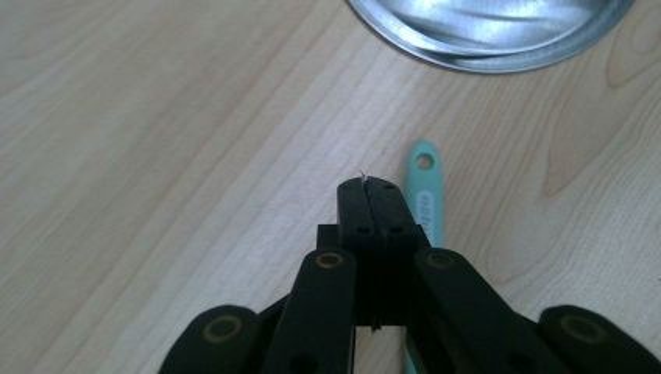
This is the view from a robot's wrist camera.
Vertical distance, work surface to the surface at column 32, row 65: 0.0 inches
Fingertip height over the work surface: 1.2 inches
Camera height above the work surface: 5.6 inches
